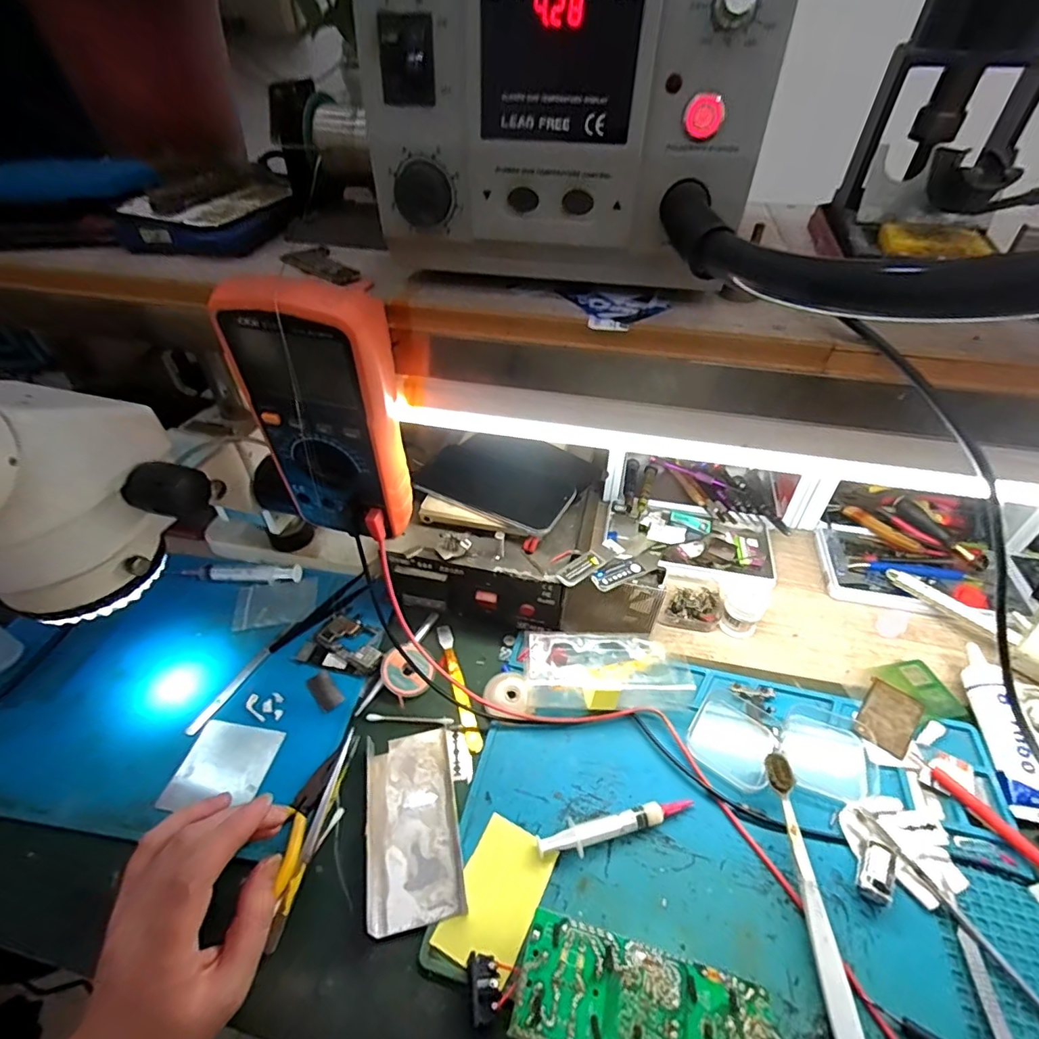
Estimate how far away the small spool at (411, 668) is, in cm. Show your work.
Edge pixels: (386, 654), (426, 691)
Real size ~ 4.7 cm
Size in pixels = sqrt((426 - 386)**2 + (691 - 654)**2) = 54 px
Focal length ~ 510 px
Distance from the camera = focal length * real size / size in pixels = 510 * 4.7 / 54 = 44.4 cm
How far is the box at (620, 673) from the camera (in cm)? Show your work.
Edge pixels: (523, 674), (693, 675)
Real size ~ 14.2 cm
Size in pixels = sqrt((693 - 523)**2 + (675 - 674)**2) = 170 px
Distance from the camera = focal length * real size / size in pixels = 510 * 14.2 / 170 = 42.6 cm
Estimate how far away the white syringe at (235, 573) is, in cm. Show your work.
Edge pixels: (169, 574), (303, 574)
Real size ~ 13.5 cm
Size in pixels = 303 - 169 = 134 px
Distance from the camera = focal length * real size / size in pixels = 510 * 13.5 / 134 = 51.4 cm
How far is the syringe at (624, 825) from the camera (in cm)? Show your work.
Edge pixels: (539, 854), (689, 799)
Real size ~ 11.2 cm
Size in pixels = sqrt((689 - 539)**2 + (854 - 799)**2) = 160 px
Distance from the camera = focal length * real size / size in pixels = 510 * 11.2 / 160 = 35.7 cm
